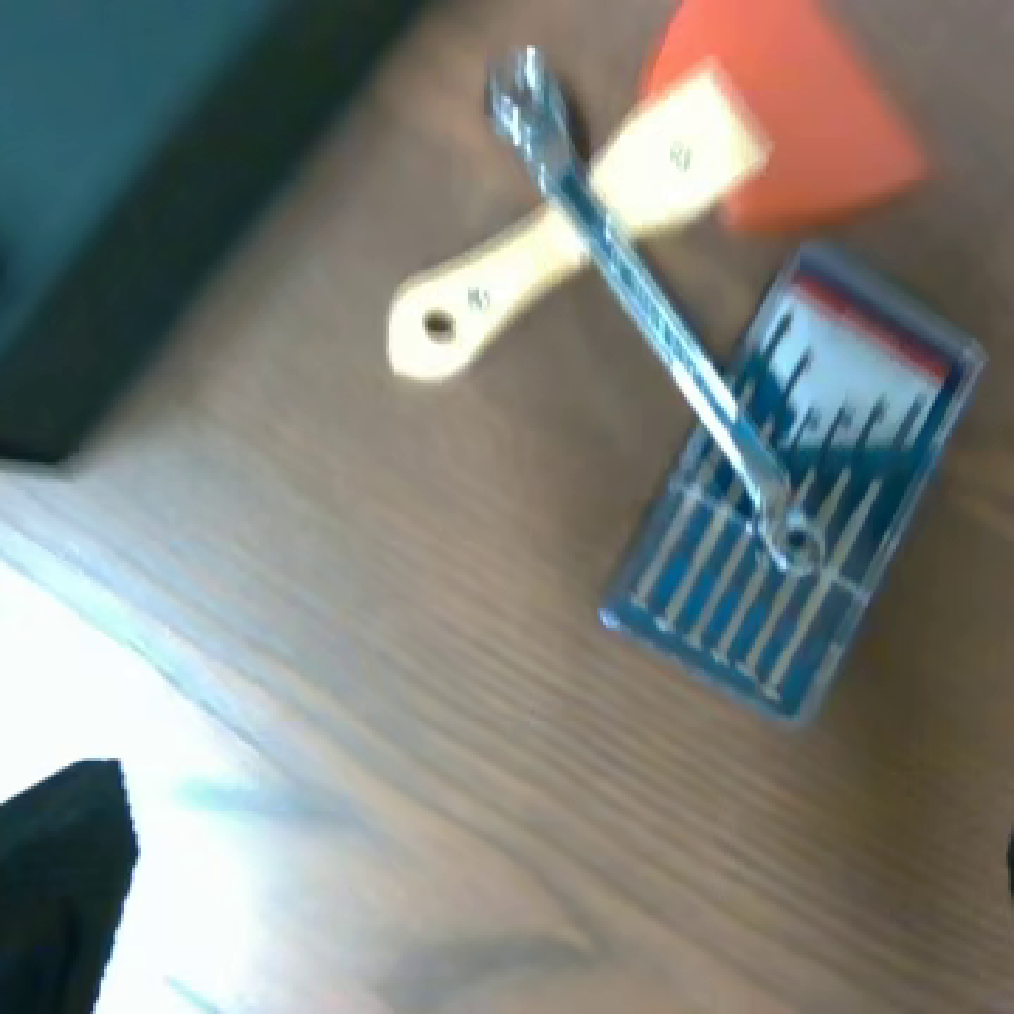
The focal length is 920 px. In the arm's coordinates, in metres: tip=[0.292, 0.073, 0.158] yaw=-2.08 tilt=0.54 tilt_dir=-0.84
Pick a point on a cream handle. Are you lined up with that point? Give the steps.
Cream handle: pixel (688, 145)
Spot straight below the gripper: (408, 668)
Gap right in the image ≈ 0.078 m
Gap up in the image ≈ 0.154 m
Image right, in the arm's axes = (cos(yaw), sin(yaw)) = (cos(-2.08), sin(-2.08)) = (-0.487, -0.873)
Image up, in the arm's axes = (-sin(yaw), cos(yaw)) = (0.873, -0.487)
Move = gap right * image right + gap up * image up = 0.078 * (-0.487, -0.873) + 0.154 * (0.873, -0.487) = (0.096, -0.143) m
Target = tip + move = (0.292, 0.073) + (0.096, -0.143) = (0.388, -0.070) m
Distance to move = sqrt(0.096^2 + (-0.143)^2) = 0.172 m
Lined up (within 0.02 m)? 0.172 >= 0.02, so no
